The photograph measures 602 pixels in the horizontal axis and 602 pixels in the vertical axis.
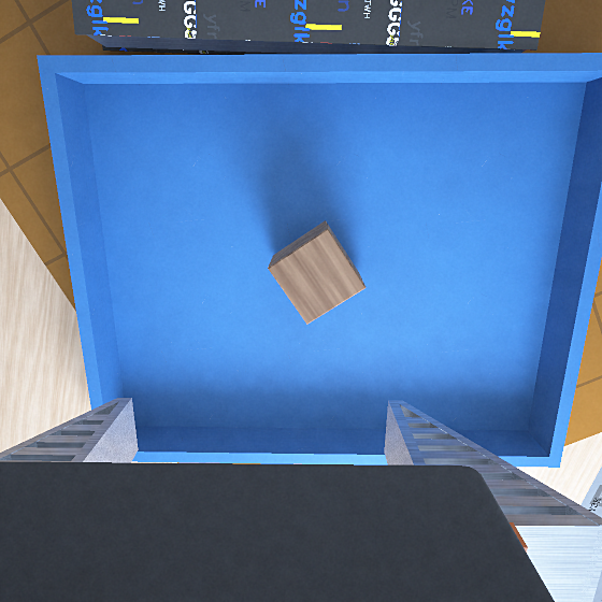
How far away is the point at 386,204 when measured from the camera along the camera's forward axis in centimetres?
25.2

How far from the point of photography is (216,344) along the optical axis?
27.9 cm

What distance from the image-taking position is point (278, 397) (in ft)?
0.947

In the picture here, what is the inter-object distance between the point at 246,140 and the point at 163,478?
21.8cm

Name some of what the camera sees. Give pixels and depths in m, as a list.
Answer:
- cube (316, 273): 0.226 m
- tray (405, 197): 0.250 m

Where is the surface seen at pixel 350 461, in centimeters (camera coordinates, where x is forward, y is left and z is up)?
(26.9, -3.1, -9.9)

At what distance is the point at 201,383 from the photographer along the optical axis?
0.287m

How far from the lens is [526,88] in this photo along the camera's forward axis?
23.3 cm

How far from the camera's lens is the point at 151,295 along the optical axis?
0.270 metres

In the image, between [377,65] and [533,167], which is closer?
[377,65]

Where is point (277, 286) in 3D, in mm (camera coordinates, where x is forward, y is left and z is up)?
(267, 14, 9)

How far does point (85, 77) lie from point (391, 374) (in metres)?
0.240

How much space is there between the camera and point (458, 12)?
7.89 inches

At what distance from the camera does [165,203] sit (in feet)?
0.834

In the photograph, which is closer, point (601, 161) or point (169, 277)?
point (601, 161)

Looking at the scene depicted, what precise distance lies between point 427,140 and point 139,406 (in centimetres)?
24.4

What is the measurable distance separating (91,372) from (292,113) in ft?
0.612

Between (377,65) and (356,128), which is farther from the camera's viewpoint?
(356,128)
